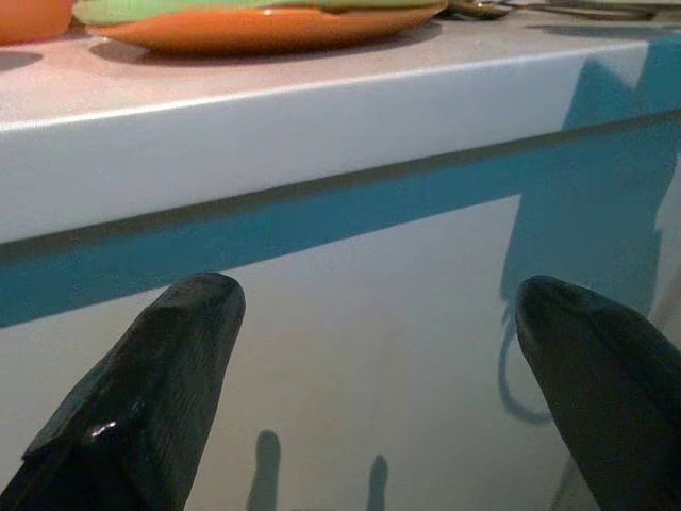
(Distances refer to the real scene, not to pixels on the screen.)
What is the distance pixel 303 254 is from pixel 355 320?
0.199 feet

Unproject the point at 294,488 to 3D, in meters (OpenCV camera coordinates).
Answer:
(-0.036, 0.172, 0.320)

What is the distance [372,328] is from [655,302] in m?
0.291

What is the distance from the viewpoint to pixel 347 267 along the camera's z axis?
22.2cm

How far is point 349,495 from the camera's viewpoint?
0.359 metres

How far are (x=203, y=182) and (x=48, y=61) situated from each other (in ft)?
0.481

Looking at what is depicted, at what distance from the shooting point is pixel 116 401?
0.193 ft

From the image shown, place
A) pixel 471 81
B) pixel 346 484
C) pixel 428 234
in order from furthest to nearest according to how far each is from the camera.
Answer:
pixel 346 484, pixel 428 234, pixel 471 81

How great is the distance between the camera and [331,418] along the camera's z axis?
28.9 cm

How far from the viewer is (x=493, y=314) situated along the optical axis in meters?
0.296

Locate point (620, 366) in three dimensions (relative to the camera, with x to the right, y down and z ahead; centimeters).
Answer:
(4.2, 1.7, 6.6)

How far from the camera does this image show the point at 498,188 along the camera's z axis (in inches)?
9.17

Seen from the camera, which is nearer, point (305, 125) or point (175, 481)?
point (175, 481)

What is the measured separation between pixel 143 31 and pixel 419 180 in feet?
0.450

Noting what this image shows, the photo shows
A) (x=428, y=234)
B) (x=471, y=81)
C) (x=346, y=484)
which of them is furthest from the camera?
(x=346, y=484)

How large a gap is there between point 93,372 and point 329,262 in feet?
0.509

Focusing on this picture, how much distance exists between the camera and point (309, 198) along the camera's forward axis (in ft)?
0.622

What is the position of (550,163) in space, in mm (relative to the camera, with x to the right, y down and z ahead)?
(114, -51, 237)

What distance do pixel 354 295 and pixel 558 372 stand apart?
0.156m

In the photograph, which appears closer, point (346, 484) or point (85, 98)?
point (85, 98)

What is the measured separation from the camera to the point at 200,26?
0.577ft

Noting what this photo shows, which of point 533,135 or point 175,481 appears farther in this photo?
point 533,135

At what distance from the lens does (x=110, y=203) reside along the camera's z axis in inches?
5.55
